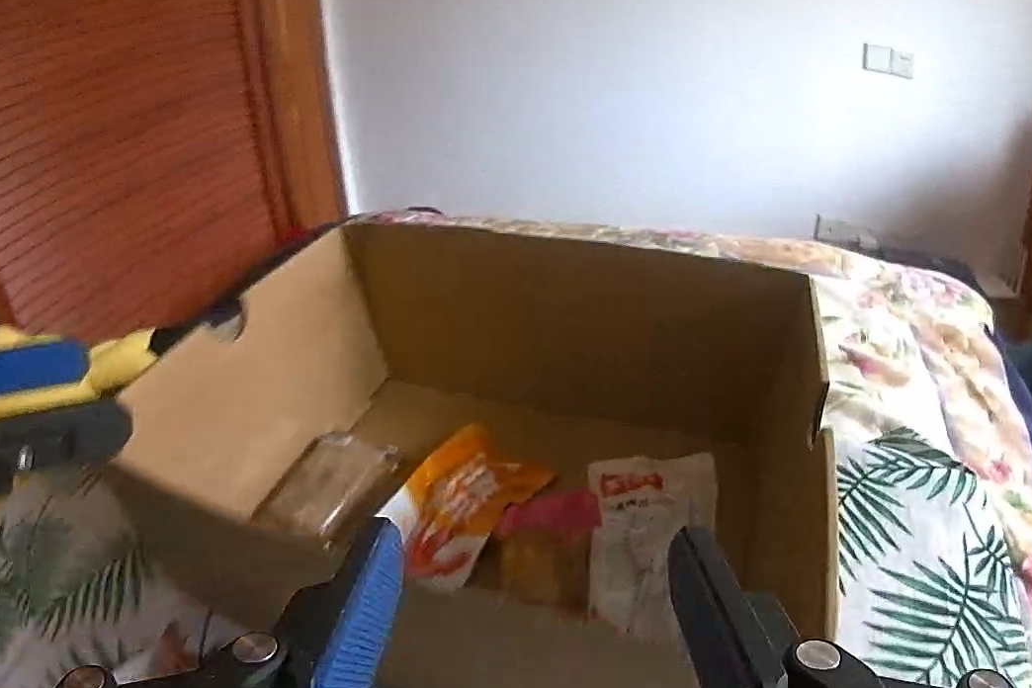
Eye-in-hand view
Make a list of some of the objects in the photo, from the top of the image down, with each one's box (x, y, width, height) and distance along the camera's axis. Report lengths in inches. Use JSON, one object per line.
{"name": "orange snack packet", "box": [381, 424, 174, 168], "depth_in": 12.9}
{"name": "clear plastic food package", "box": [255, 432, 145, 117], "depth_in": 13.4}
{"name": "white snack packet", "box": [588, 453, 129, 193], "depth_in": 13.2}
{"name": "clear plastic food package", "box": [495, 489, 106, 127], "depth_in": 11.7}

